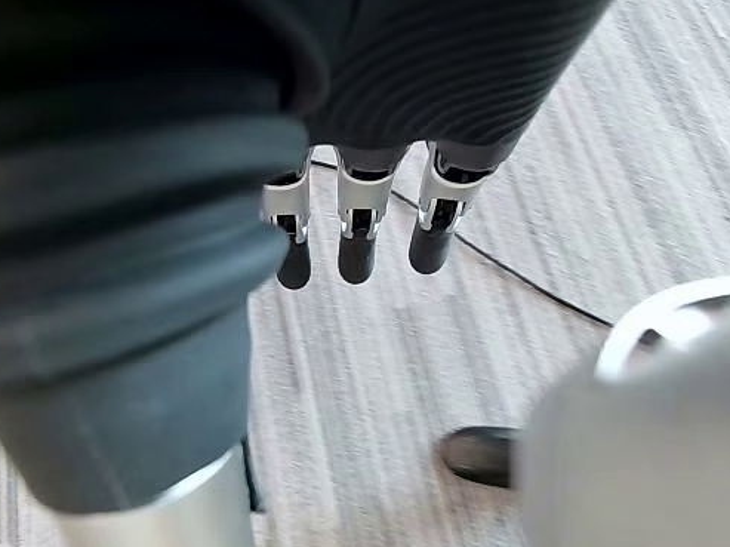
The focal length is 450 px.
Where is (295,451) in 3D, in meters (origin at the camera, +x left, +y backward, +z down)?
(0.087, -0.545, 0.225)

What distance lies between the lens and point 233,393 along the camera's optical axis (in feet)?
0.226

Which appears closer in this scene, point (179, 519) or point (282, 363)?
point (179, 519)

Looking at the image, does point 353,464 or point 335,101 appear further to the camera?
point 353,464

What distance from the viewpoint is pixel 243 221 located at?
6.1 cm

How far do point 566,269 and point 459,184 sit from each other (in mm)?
457

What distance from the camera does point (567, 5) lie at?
0.066m

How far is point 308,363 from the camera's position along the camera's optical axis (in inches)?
22.60

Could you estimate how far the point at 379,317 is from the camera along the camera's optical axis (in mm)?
573

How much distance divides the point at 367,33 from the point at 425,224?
102 mm

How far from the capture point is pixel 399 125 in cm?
8.7

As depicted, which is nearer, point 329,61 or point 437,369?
point 329,61

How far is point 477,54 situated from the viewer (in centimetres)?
7.2

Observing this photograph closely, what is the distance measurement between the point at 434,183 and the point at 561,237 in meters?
0.465

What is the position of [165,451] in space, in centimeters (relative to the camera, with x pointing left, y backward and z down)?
(2.8, -5.9, 2.5)

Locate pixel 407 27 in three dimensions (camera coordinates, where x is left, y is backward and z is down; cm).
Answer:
(-0.6, -6.5, -3.3)

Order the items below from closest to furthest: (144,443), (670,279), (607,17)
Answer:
(144,443), (670,279), (607,17)

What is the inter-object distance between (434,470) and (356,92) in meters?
0.512

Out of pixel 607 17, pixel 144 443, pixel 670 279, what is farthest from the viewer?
pixel 607 17

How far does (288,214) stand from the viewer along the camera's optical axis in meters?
0.135

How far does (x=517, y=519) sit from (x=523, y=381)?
0.484 ft

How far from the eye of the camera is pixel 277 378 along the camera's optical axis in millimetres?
576

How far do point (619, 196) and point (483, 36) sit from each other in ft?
1.843
